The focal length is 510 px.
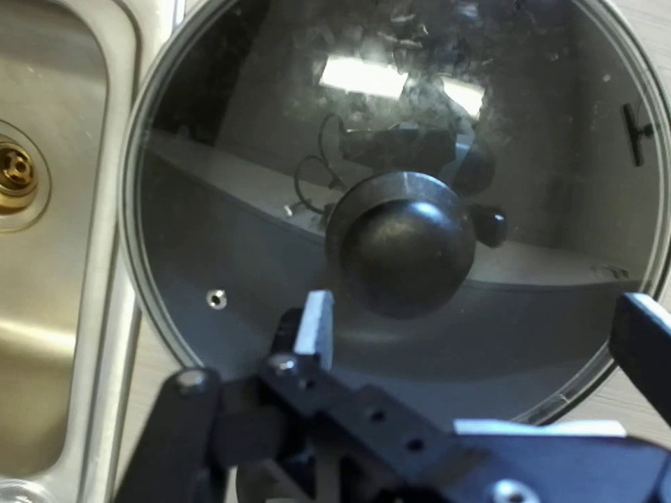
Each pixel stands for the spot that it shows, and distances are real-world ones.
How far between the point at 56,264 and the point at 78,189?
0.283 ft

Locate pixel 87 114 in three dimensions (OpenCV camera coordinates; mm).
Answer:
(-234, -129, 506)

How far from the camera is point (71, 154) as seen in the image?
1.712 ft

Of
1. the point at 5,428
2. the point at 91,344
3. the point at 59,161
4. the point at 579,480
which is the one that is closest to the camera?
the point at 579,480

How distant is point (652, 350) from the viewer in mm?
133

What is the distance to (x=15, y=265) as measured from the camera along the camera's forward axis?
1.851 ft

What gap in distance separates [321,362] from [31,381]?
0.515m

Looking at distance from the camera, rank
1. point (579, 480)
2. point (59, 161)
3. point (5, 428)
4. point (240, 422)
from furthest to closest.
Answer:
point (59, 161)
point (5, 428)
point (240, 422)
point (579, 480)

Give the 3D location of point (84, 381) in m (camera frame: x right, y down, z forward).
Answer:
(-0.177, 0.092, 0.379)

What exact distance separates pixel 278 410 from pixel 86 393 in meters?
0.326

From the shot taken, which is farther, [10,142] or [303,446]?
[10,142]

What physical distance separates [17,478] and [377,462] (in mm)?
442

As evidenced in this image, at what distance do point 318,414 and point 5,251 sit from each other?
0.577 m

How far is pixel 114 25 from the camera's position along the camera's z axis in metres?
0.310

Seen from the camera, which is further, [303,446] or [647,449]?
[303,446]

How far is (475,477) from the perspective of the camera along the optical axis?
0.074 metres

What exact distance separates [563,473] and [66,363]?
0.574 m

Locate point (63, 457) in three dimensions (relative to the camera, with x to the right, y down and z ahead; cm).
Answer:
(-20.4, 15.6, 40.5)

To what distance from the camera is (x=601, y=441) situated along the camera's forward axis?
0.299 feet

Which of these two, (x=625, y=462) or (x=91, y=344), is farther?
(x=91, y=344)

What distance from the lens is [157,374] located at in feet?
1.298

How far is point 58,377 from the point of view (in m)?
0.539

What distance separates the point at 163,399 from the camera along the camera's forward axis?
10.5 cm
